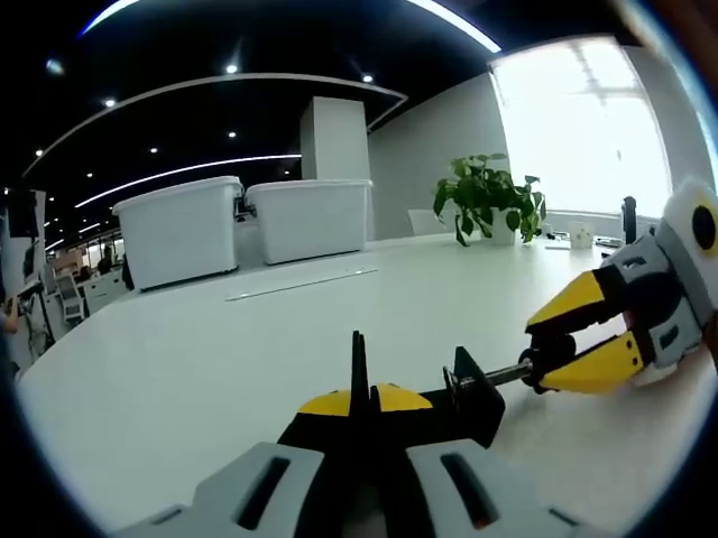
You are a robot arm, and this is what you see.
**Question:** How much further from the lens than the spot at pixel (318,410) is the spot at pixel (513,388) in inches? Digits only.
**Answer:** 1.4

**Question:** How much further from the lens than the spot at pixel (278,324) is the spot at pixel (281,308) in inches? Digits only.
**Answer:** 2.0

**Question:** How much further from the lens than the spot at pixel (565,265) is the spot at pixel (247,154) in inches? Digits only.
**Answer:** 133.0

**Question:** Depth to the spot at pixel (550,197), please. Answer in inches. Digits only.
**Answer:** 68.5

